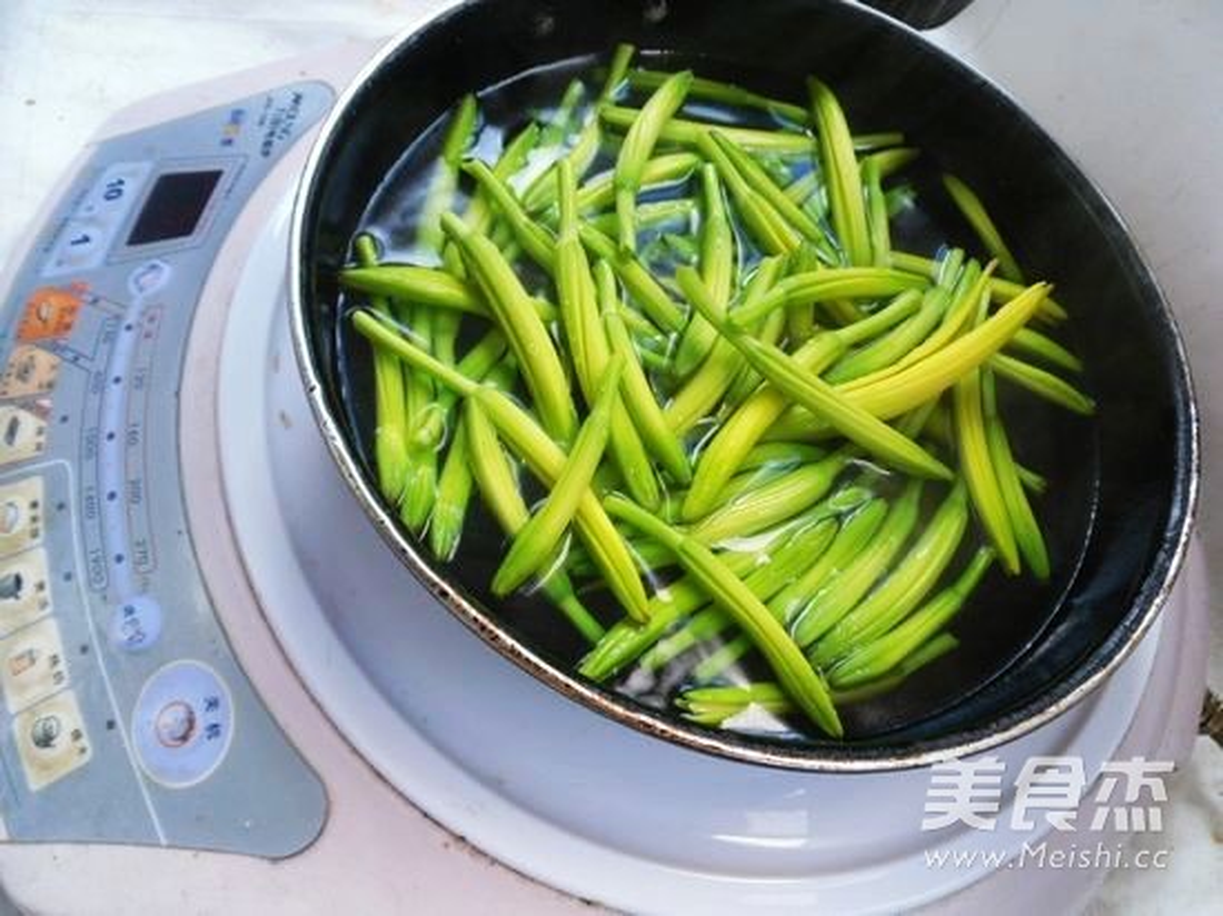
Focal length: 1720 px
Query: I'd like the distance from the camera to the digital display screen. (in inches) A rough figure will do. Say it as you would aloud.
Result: twenty-two inches
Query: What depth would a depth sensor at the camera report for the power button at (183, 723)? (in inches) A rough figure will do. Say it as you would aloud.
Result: eighteen inches
